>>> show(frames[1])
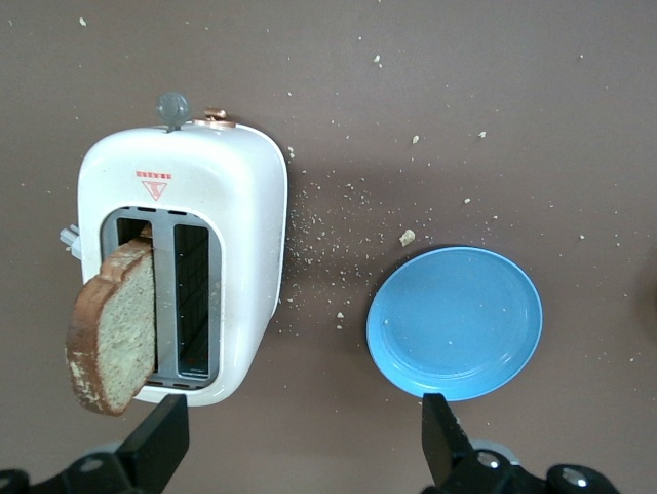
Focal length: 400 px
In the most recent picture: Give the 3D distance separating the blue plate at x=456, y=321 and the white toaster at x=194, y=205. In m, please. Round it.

0.33 m

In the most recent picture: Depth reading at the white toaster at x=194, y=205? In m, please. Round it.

0.27 m

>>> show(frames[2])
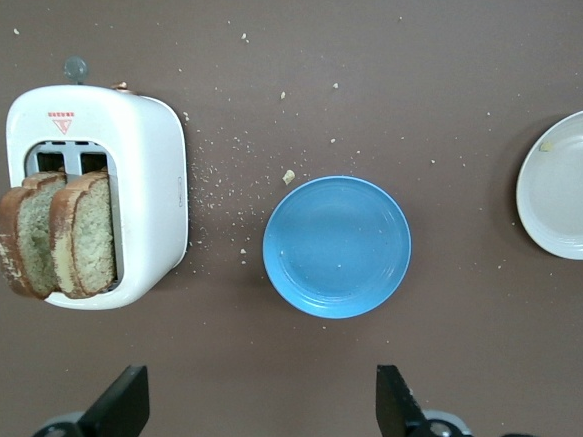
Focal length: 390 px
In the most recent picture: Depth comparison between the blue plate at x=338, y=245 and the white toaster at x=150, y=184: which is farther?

the blue plate

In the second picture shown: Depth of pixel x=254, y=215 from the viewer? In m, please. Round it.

0.54 m

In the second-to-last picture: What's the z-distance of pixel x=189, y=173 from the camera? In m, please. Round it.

0.26 m

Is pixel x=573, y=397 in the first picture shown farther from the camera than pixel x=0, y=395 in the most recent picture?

no

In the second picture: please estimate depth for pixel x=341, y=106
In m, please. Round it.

0.51 m

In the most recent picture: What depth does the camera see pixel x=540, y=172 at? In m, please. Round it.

0.51 m

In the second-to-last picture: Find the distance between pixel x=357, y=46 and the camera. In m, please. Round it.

0.38 m

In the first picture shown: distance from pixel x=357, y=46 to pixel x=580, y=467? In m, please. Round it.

0.38 m

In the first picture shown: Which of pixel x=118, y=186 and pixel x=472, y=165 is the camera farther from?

pixel x=472, y=165

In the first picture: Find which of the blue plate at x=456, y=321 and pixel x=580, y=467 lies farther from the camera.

the blue plate at x=456, y=321

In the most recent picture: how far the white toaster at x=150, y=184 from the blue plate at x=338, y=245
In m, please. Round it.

0.26 m

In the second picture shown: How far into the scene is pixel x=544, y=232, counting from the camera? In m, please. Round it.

0.53 m

